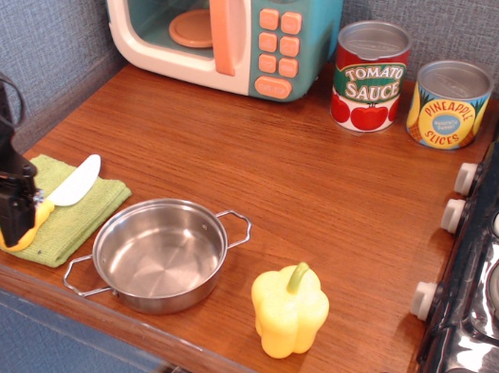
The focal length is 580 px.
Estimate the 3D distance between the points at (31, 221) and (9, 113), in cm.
7.6
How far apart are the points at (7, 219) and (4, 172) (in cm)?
3.4
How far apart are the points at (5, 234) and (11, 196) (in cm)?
3.8
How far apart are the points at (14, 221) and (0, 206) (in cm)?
1.3
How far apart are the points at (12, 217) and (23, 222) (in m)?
0.026
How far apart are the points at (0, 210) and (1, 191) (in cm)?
1.4
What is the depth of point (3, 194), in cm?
36.5
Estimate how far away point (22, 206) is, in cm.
37.9
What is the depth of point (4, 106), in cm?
37.5
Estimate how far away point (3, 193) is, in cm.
36.5
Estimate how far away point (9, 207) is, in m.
0.369
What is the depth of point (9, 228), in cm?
38.3
